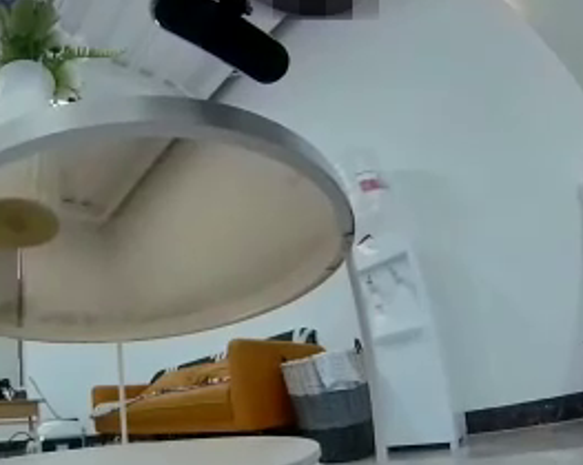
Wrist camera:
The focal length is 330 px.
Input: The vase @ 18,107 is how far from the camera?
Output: Roughly 28.4 cm.
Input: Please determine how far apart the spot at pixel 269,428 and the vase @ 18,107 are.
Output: Roughly 138.2 cm.
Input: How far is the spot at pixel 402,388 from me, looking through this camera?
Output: Roughly 127.1 cm.
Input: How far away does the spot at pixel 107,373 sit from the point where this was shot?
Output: Roughly 284.2 cm.
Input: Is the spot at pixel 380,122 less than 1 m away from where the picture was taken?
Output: Nope.
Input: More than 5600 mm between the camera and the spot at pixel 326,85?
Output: Nope.
